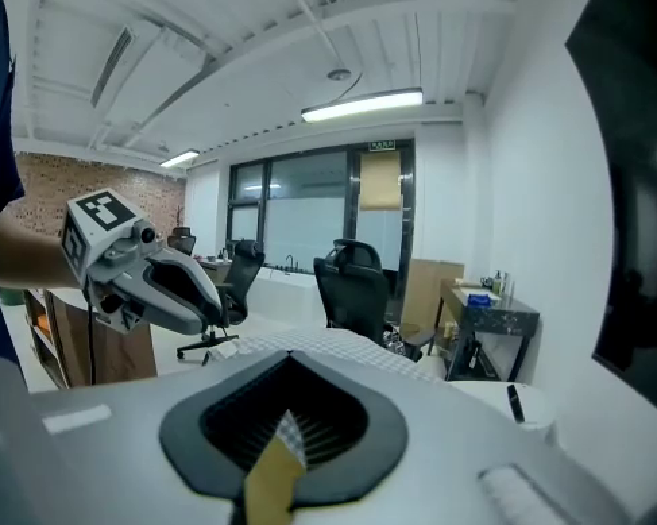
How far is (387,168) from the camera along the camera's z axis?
277.9 cm

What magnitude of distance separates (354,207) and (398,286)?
52.29 inches

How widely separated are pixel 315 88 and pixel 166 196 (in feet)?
13.177

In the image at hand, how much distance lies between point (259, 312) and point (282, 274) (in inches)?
27.13

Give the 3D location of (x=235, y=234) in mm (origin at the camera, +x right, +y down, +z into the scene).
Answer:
(-1946, -595, 3948)

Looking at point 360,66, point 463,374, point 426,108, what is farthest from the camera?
point 426,108

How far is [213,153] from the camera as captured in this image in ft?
11.337

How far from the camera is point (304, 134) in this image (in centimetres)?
273.6

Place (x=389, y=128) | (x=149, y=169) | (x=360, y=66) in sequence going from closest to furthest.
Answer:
1. (x=360, y=66)
2. (x=389, y=128)
3. (x=149, y=169)

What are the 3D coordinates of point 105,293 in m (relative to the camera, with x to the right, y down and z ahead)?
(-0.223, 0.036, 0.132)

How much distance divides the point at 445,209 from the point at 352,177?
140.1 cm

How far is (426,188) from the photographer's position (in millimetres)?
2344

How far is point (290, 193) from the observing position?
11.216 feet

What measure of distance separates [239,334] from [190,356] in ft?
2.193

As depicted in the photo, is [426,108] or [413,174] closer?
[426,108]

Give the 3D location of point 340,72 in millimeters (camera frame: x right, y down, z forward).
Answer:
(167, -1547, 1300)

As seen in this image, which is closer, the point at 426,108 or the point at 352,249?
the point at 352,249

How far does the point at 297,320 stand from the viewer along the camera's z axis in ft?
8.487

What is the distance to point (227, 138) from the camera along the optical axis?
306.1cm

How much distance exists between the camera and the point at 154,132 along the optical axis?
226.8 cm

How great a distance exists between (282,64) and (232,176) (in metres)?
2.898

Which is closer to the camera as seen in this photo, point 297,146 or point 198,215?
point 297,146

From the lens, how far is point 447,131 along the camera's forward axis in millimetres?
2148
